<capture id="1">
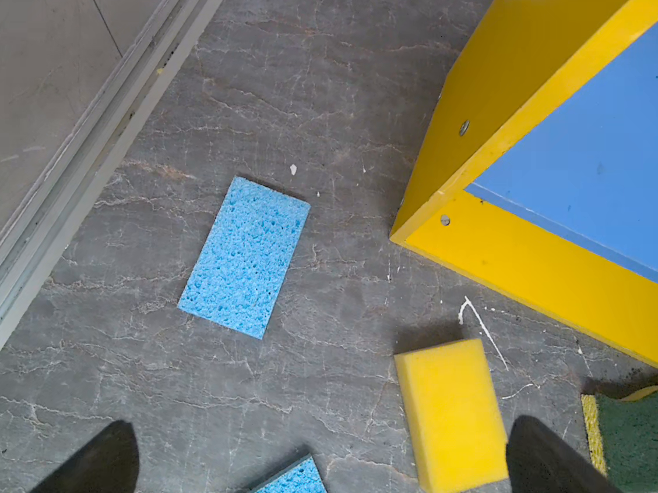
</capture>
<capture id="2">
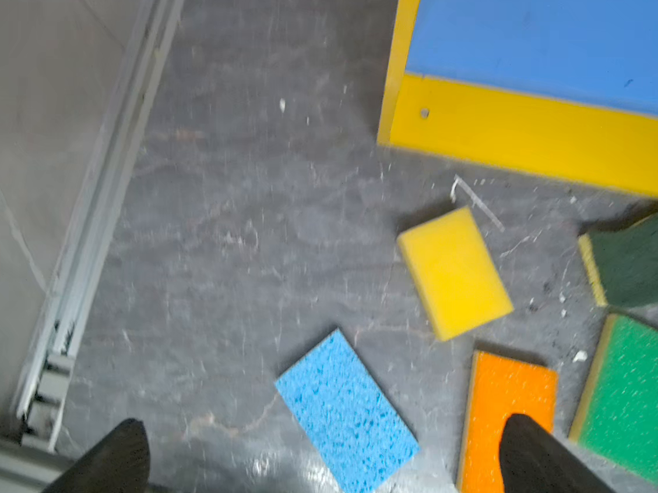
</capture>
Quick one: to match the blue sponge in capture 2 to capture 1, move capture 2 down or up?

up

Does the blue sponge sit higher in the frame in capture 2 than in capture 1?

no

